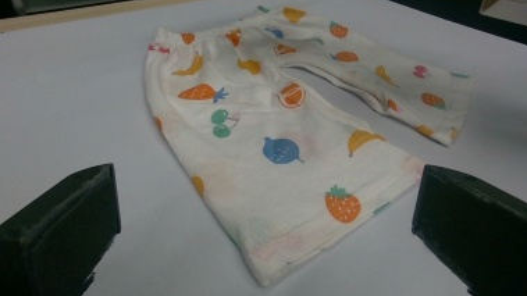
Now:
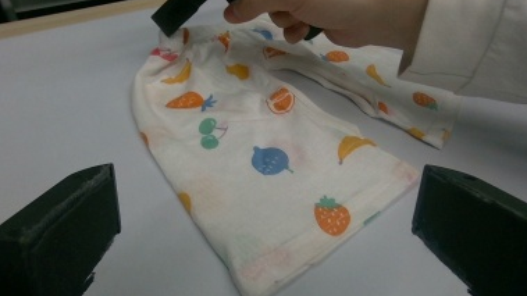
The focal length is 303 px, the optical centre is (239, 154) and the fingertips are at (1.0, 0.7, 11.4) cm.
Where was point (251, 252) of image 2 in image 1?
[263, 235]
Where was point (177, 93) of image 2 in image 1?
[189, 85]
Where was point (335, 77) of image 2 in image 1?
[345, 75]
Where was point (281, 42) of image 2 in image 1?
[292, 40]
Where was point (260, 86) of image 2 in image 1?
[271, 81]
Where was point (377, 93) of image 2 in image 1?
[386, 92]
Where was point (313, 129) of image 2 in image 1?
[324, 123]
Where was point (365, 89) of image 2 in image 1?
[374, 87]
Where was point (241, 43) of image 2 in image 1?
[252, 40]
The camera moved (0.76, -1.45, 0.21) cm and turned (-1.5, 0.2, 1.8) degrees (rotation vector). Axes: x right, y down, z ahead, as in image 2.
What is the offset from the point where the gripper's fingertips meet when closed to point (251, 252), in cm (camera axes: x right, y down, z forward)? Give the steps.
Same point in image 1: (263, 235)
Lens distortion: small
Without the rotation = (263, 235) rotated by (1.5, -0.2, -1.8) degrees = (264, 226)
Parallax in y = 226 - 252 = -26 px
Pixels from centre = 226 - 154 = 72 px
Depth = (focal length · move down - pixels from centre · move ahead) / parallax = (303 · (-1.45) - 72 · 0.21) / (-26) = (-439.35 - 15.12) / (-26) = -454.47 / (-26) = 17.5 cm
Right of the camera = (x - centre x) · depth / focal length = (251 - 239) · 17.5 / 303 = 0.7 cm
Down from the camera = (y - centre y) · depth / focal length = (252 - 154) · 17.5 / 303 = 5.7 cm
Offset = (right, down, depth) - fingertips = (0.7, 5.7, 17.5) - (1.0, 0.7, 11.4) = (-0.3, 5.0, 6.1) cm
Would closing now pinch that exact spot? no
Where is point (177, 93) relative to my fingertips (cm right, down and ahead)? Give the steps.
Same point in image 1: (189, 85)
Lens distortion: small
Without the rotation = (189, 85) rotated by (1.5, -0.2, -1.8) degrees = (185, 78)
Parallax in y = 78 - 93 = -15 px
Pixels from centre = 78 - 154 = -76 px
Depth = (focal length · move down - pixels from centre · move ahead) / parallax = (303 · (-1.45) - (-76) · 0.21) / (-15) = (-439.35 - (-15.96)) / (-15) = -423.39 / (-15) = 28.2 cm
Right of the camera = (x - centre x) · depth / focal length = (177 - 239) · 28.2 / 303 = -5.8 cm
Down from the camera = (y - centre y) · depth / focal length = (93 - 154) · 28.2 / 303 = -5.7 cm
Offset = (right, down, depth) - fingertips = (-5.8, -5.7, 28.2) - (1.0, 0.7, 11.4) = (-6.8, -6.4, 16.8) cm
Would closing now pinch that exact spot? no
